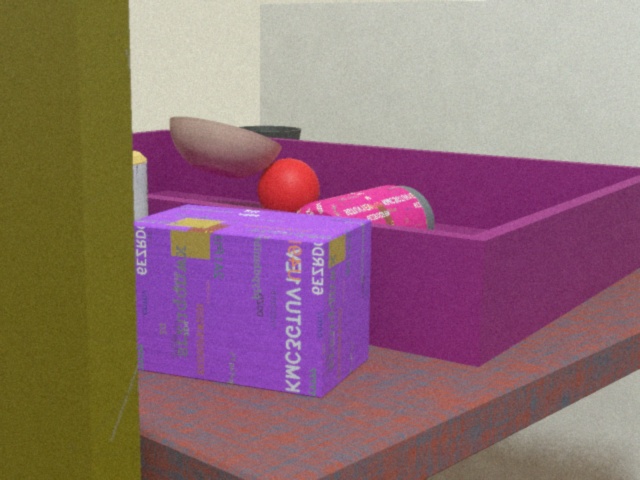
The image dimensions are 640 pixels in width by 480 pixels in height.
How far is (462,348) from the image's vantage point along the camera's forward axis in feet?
1.958

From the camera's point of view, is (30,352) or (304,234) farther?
(304,234)

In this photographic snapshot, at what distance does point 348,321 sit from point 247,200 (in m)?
0.608

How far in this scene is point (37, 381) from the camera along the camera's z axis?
0.356 m

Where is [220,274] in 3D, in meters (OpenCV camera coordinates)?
(-0.054, 0.019, 0.548)

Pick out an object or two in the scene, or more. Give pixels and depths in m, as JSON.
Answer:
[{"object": "bowl", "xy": [222, 147], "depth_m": 0.971}]

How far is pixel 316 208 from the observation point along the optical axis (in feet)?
2.454

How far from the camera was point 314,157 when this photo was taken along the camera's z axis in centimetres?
110.1

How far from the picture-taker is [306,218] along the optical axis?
589 millimetres

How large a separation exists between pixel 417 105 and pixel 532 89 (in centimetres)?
19.6

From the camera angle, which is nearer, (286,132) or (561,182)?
(561,182)

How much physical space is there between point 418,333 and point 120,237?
0.309 metres

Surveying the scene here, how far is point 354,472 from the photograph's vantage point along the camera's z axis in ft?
1.524

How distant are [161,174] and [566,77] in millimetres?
548

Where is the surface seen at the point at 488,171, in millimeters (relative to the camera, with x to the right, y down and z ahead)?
(164, -67, 991)

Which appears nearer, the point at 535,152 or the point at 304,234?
the point at 304,234

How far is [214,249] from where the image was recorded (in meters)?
0.547

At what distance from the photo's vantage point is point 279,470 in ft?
1.474
